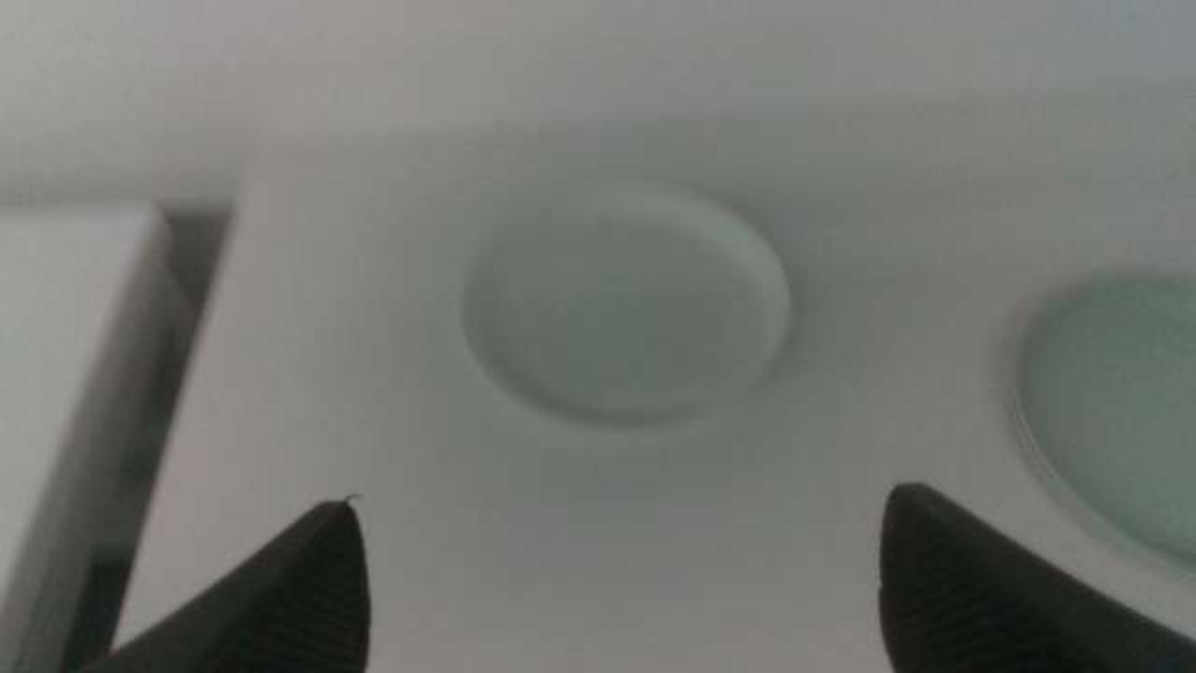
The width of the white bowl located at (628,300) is 7in.
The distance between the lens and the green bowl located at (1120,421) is 17in.
